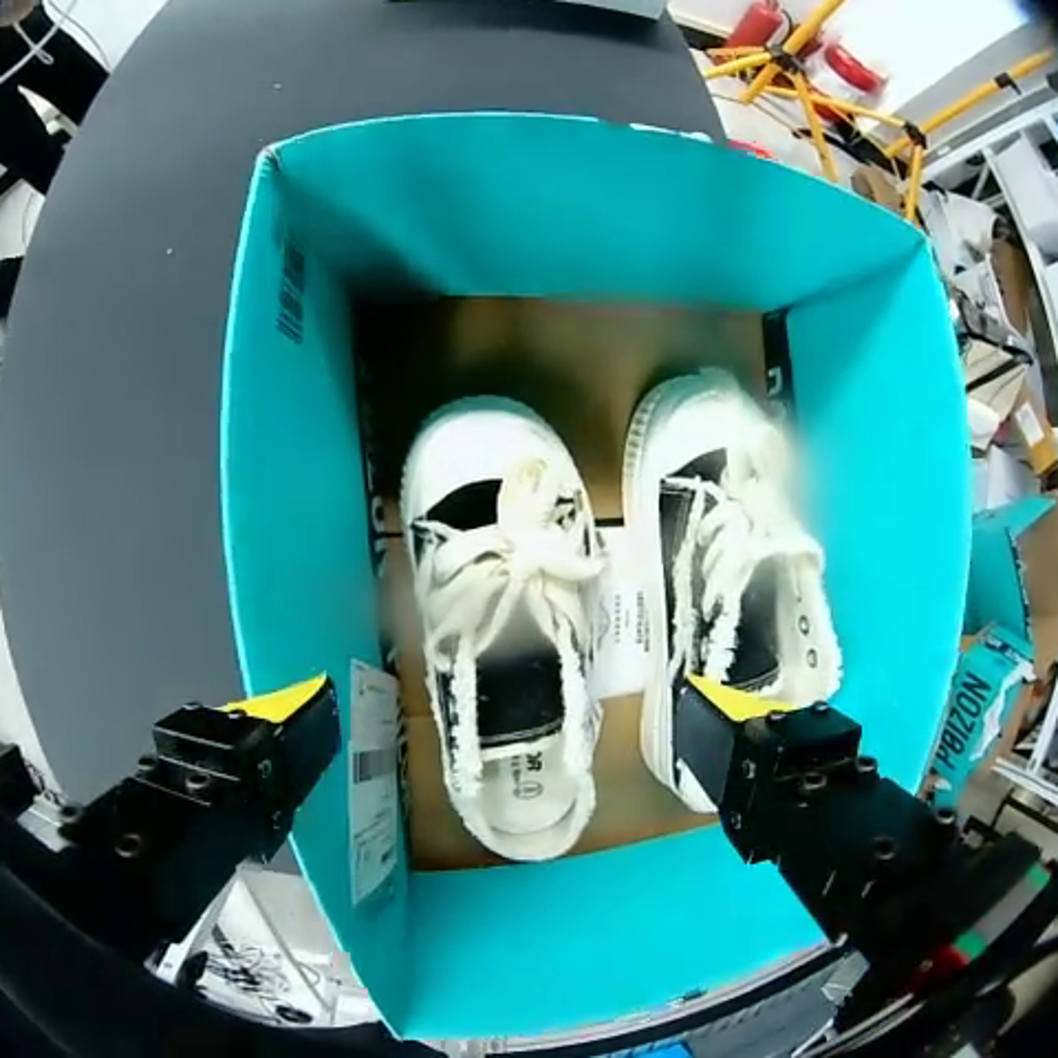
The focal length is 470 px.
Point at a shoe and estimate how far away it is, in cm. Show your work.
Location: (501, 534)
Edges: (423, 641), (587, 616)
Span in the image = √((587 − 423)² + (641 − 616)²) = 166 px
Physical span ≈ 6.7 cm
Depth = focal length × physical span ÷ span in the image = 470 × 6.7 ÷ 166 = 19.0 cm
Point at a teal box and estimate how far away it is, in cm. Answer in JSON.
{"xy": [457, 203], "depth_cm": 14.9}
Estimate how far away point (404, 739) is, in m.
0.258
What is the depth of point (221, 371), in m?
0.243
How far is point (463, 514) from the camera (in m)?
0.202
